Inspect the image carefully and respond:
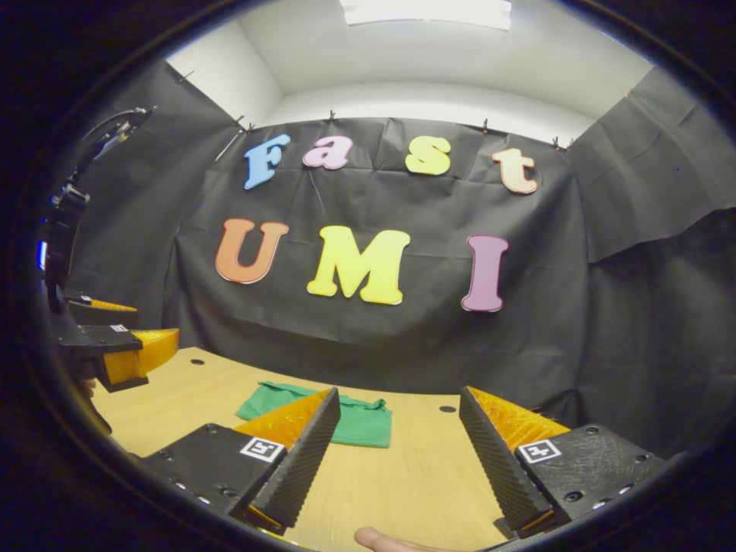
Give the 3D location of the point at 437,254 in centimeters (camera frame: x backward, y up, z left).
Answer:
(-83.0, 8.5, -24.1)

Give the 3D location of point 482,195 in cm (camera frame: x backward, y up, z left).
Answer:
(-85.1, 36.9, -44.4)

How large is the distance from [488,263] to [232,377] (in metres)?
0.969

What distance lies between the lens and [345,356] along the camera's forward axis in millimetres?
817

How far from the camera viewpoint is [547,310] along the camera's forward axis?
27.92 inches

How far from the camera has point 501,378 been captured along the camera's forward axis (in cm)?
71.8

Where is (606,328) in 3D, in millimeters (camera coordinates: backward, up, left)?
(-536, -209, -833)

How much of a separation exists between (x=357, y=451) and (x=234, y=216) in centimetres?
109.1

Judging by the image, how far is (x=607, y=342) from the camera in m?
0.510

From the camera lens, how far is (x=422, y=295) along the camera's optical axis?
807mm

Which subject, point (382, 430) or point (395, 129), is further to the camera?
point (395, 129)

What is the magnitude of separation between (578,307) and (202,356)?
1.457m

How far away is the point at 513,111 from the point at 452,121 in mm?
452

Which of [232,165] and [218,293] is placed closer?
[218,293]

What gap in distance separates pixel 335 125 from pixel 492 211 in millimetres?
913

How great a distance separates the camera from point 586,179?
67.7 cm

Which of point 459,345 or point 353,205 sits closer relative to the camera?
point 459,345

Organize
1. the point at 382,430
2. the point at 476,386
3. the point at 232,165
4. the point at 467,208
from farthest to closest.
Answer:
1. the point at 232,165
2. the point at 467,208
3. the point at 476,386
4. the point at 382,430

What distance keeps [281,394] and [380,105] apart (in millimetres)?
1536

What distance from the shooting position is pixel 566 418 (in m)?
0.552

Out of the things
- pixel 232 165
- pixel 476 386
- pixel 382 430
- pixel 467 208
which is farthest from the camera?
pixel 232 165

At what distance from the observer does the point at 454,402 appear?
0.679m

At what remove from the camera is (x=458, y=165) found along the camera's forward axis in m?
0.890
